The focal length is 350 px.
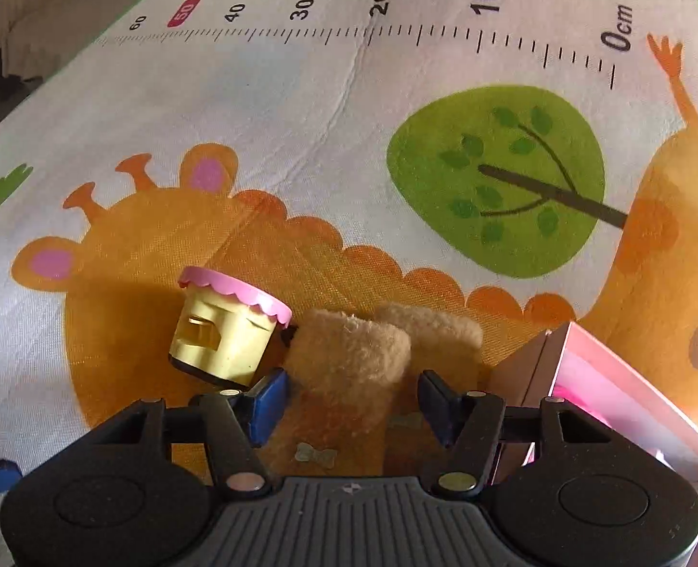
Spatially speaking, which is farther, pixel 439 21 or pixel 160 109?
pixel 160 109

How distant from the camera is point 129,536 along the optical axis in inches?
1.41

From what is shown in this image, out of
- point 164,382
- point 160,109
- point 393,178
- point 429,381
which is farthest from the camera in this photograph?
point 160,109

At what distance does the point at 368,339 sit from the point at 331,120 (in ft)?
0.694

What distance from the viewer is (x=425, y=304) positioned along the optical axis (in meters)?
0.212

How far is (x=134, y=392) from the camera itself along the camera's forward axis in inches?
6.02

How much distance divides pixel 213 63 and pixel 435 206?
0.290 m

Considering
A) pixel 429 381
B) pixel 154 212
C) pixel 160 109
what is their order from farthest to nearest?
1. pixel 160 109
2. pixel 154 212
3. pixel 429 381

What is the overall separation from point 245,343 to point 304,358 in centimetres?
2.7

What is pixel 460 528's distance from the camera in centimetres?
4.4

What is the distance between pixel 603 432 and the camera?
0.064 metres

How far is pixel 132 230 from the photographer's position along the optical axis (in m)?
0.194

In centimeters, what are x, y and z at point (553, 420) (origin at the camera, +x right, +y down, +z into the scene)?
(5.1, 3.4, 7.4)

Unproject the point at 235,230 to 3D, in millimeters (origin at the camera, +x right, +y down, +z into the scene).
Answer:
(-71, -33, 216)

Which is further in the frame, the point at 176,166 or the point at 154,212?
the point at 176,166

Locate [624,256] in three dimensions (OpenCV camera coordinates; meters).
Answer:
(0.185, -0.019, 0.190)

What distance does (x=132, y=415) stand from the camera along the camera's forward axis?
0.076m

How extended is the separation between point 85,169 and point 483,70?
0.314m

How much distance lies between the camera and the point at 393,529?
0.148 ft

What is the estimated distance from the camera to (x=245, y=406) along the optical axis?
9.9 cm
